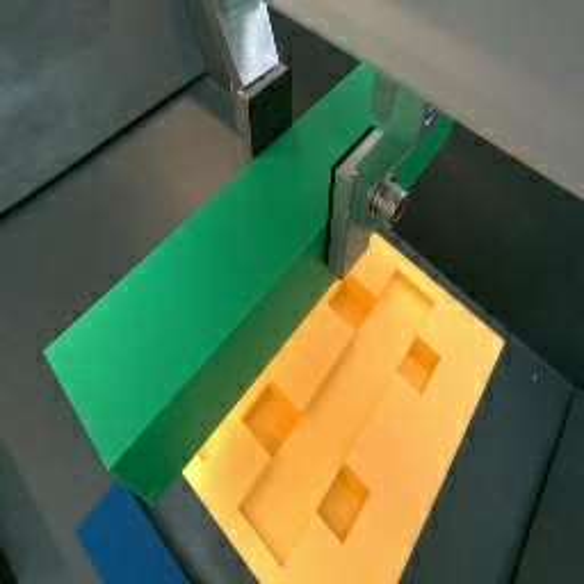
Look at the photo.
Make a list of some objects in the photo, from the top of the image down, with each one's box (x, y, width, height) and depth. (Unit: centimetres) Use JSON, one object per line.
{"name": "yellow board with slots", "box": [185, 235, 319, 349], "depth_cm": 25.9}
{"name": "blue block", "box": [78, 486, 111, 98], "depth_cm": 23.8}

